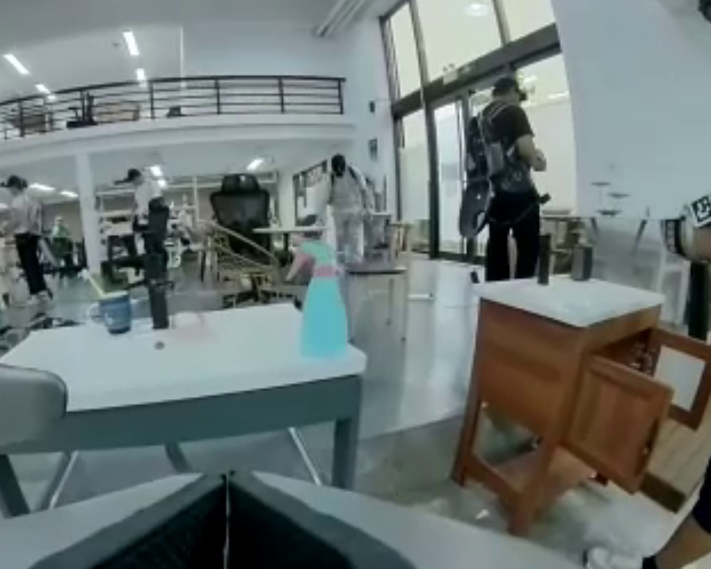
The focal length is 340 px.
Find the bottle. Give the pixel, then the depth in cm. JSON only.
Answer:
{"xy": [323, 302], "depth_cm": 56.9}

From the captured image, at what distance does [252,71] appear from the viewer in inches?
231.22

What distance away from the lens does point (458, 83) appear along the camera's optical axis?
458.8cm

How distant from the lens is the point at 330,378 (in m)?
0.550

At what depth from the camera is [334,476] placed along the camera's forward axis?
65.2 cm

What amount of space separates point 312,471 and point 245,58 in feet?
23.427

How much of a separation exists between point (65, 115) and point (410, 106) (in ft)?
20.265

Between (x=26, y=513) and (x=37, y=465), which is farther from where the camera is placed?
(x=37, y=465)

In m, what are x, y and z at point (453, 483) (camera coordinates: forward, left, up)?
(1.314, -0.430, -0.770)

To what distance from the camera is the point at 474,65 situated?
428.7 cm

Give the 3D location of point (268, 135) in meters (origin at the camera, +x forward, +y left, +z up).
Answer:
(6.100, 1.490, 2.810)

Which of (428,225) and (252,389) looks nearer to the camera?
(252,389)

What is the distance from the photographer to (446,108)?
5022mm

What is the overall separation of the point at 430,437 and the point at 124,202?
20.695 feet

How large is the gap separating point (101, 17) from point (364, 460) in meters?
7.196

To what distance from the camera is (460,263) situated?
5.168 meters

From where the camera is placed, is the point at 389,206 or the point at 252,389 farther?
the point at 389,206

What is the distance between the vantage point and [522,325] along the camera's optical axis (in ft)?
3.484
